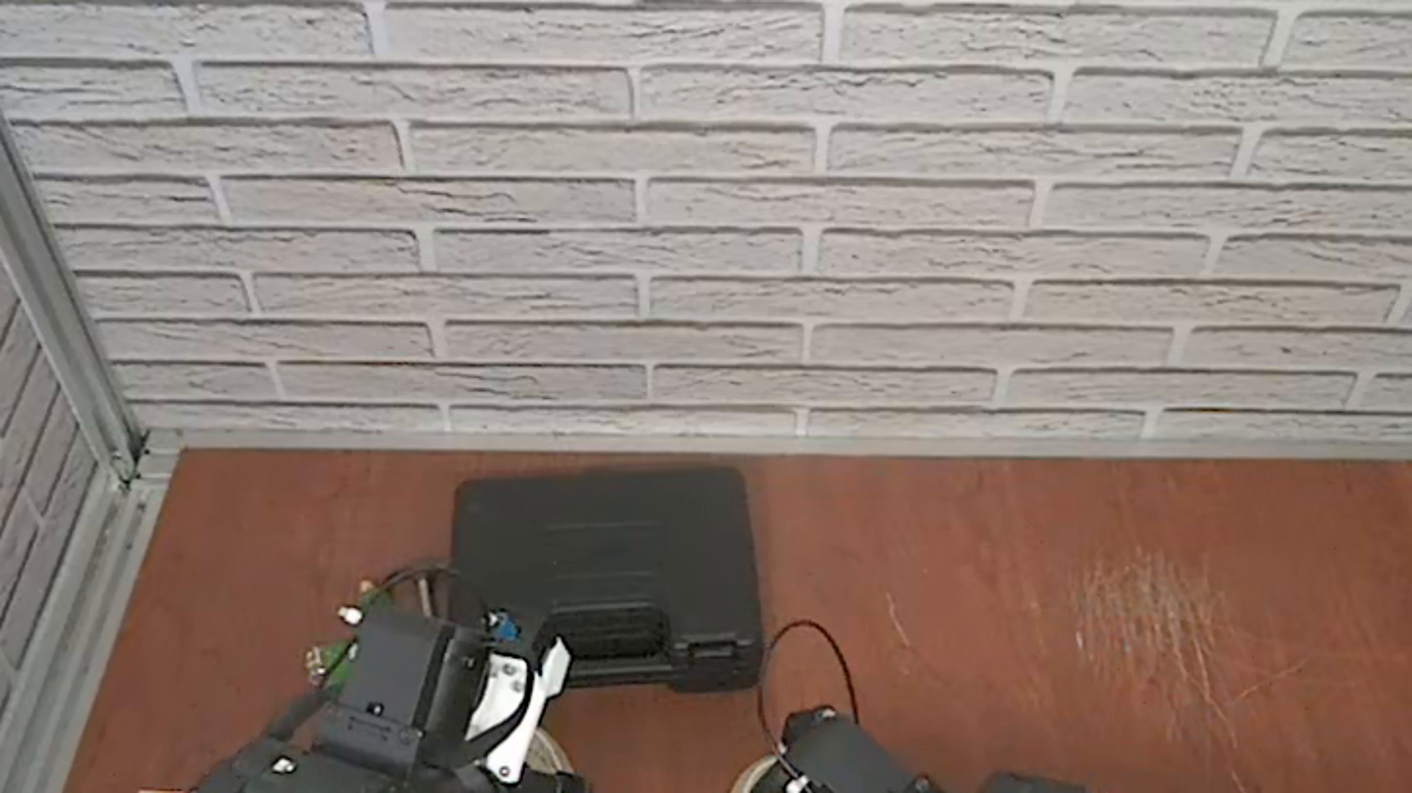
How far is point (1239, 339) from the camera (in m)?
1.186
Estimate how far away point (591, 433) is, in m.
1.265
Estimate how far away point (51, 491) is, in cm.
117.4
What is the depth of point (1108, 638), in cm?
111.1
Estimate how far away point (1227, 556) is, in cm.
117.1
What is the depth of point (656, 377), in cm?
121.8
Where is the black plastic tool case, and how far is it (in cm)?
(630, 566), 110.1 cm
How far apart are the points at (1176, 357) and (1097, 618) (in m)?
0.253
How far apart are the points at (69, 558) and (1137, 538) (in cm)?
90.0
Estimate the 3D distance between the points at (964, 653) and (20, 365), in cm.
77.5
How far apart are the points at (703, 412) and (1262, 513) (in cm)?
48.8
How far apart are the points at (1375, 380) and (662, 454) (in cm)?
62.1
